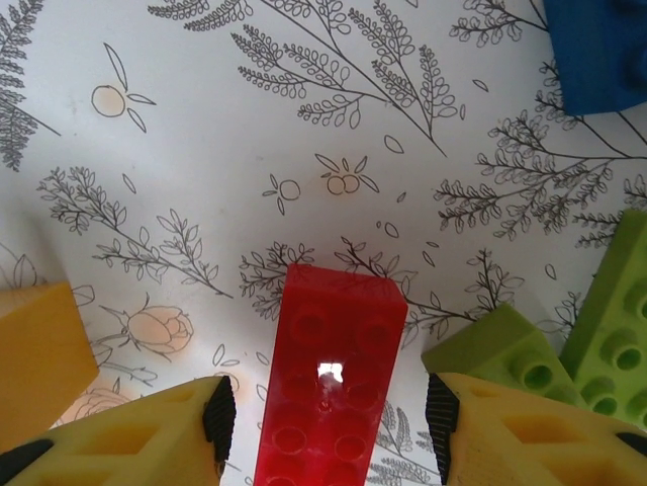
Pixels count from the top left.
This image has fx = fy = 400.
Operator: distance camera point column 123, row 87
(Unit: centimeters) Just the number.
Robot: 10.1
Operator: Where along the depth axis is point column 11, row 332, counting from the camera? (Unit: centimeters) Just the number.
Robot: 9.4
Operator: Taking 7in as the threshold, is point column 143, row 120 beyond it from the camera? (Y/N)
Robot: N
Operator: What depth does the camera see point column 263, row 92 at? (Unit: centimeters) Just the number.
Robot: 10.2
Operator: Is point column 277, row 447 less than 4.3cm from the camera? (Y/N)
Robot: N
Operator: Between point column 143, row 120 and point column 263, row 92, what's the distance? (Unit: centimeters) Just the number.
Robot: 3.3
